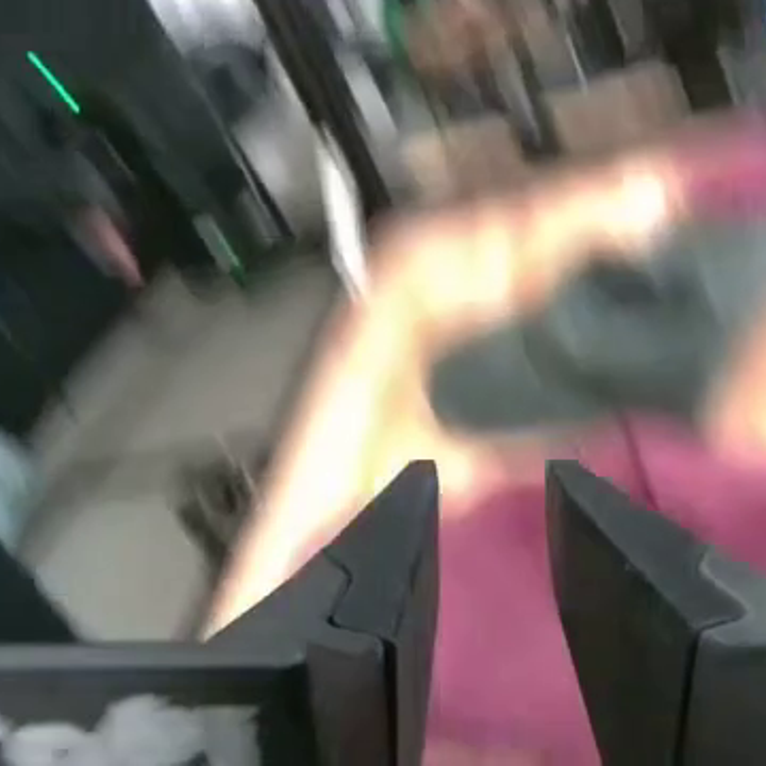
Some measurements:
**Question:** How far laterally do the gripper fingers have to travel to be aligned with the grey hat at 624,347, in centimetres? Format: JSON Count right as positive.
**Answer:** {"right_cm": 10.5}

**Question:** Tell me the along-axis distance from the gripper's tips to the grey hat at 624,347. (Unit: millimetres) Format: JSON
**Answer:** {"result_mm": 318}

